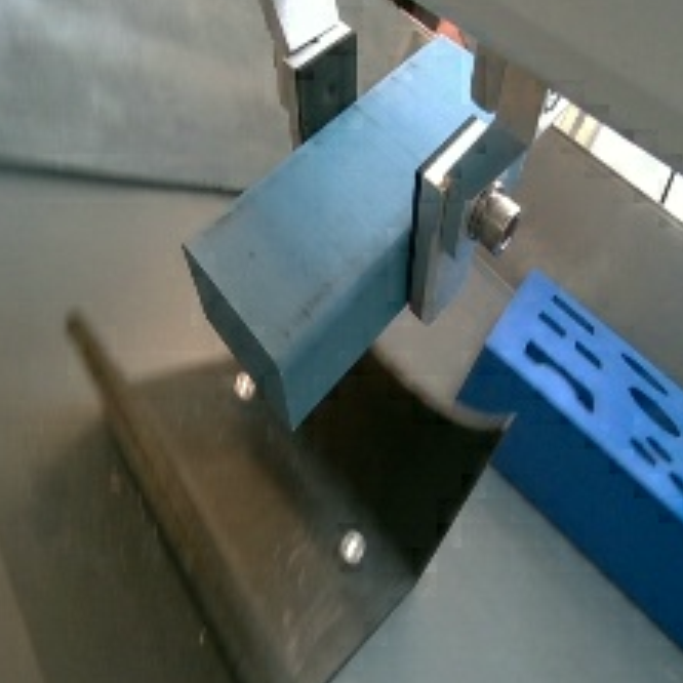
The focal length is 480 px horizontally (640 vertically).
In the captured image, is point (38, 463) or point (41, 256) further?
point (41, 256)

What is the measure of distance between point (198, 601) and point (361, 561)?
2.60 inches

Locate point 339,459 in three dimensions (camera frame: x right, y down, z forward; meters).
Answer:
(-0.001, 0.042, 0.226)

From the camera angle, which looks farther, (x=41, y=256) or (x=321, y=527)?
(x=41, y=256)

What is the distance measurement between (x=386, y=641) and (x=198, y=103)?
314mm

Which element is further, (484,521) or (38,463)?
(484,521)

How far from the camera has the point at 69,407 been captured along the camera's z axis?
0.627 feet

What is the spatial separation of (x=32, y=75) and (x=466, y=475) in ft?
0.958

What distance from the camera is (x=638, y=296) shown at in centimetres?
51.6

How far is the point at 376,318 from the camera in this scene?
0.126 metres

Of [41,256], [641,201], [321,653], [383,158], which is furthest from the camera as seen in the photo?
[641,201]

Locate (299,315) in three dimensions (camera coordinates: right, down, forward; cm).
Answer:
(-0.9, -0.4, 10.6)

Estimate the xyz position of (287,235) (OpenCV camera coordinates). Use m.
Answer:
(-0.013, -0.019, 0.115)

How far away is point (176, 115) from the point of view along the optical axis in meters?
0.351

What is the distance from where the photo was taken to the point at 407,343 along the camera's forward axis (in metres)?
0.363

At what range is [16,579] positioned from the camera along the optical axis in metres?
0.145

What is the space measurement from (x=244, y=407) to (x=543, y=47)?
183mm

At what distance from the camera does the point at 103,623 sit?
0.485ft

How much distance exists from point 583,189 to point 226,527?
1.719 feet

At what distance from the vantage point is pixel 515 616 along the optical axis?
0.229m

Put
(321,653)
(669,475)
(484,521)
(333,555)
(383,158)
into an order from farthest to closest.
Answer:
(669,475) → (484,521) → (333,555) → (321,653) → (383,158)

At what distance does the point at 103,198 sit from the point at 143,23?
109 mm

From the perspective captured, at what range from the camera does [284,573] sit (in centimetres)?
17.9
